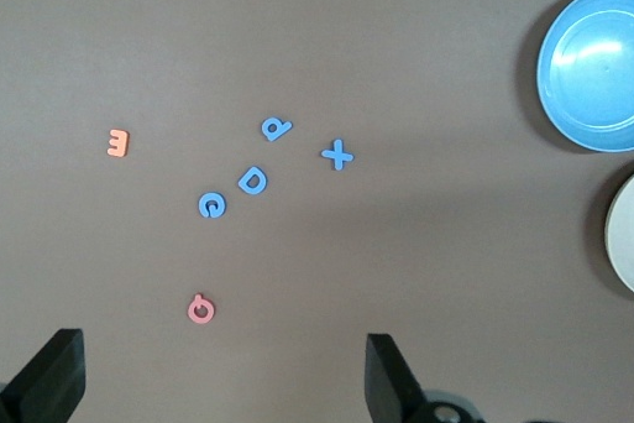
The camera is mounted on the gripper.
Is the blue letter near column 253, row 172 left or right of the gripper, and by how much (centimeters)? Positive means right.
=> +0.7
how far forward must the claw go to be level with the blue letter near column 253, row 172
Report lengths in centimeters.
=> 43.6
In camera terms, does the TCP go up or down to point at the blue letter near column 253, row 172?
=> up
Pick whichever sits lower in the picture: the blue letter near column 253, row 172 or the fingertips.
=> the fingertips
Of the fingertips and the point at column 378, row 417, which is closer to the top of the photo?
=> the fingertips
